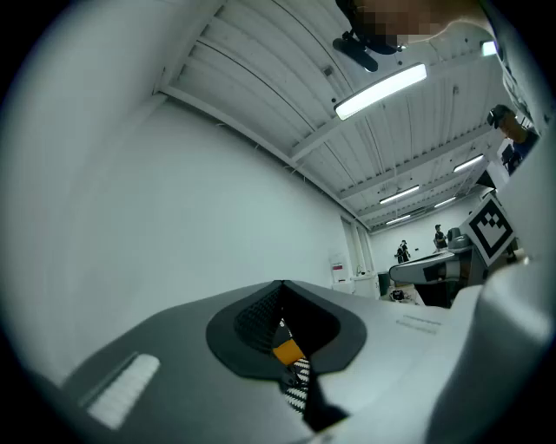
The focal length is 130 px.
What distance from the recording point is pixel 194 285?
70.3cm

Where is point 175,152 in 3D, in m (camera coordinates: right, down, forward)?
(-0.853, -0.571, 0.845)

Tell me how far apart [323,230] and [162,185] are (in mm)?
2193

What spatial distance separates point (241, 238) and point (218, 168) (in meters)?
0.69

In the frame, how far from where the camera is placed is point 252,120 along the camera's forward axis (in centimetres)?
137.4

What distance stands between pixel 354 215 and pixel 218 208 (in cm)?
408.4

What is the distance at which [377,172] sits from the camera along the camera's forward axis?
230.4cm

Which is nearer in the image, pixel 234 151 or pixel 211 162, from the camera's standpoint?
pixel 211 162

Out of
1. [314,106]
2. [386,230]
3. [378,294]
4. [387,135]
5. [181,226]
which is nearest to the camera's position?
[181,226]

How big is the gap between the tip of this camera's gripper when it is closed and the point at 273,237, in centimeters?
122.5

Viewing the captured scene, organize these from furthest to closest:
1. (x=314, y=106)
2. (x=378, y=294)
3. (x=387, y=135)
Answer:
1. (x=378, y=294)
2. (x=387, y=135)
3. (x=314, y=106)

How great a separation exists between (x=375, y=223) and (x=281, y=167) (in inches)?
201.41

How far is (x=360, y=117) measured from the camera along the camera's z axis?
3.780 ft

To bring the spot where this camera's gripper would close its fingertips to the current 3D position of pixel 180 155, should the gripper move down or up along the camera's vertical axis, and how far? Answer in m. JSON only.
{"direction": "up", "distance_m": 0.597}

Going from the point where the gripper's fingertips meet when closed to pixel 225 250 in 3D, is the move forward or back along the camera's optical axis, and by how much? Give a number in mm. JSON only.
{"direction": "forward", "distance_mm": 832}

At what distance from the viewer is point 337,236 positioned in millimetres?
2561

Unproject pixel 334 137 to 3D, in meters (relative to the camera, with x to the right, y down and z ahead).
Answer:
(0.796, -1.223, 1.644)

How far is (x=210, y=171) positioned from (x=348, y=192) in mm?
2884

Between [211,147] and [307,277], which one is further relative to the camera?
[307,277]

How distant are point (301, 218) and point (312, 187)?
36.06 inches

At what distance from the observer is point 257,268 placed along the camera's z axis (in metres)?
1.08

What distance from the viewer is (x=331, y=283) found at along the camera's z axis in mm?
1848

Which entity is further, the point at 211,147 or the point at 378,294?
the point at 378,294

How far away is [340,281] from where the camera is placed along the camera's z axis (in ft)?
5.87

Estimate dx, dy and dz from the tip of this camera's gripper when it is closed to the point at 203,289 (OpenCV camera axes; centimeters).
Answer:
(-50.3, 39.5, 62.6)

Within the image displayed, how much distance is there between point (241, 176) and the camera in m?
1.29

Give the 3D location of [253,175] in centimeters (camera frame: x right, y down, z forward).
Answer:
(-29.4, -51.4, 141.9)
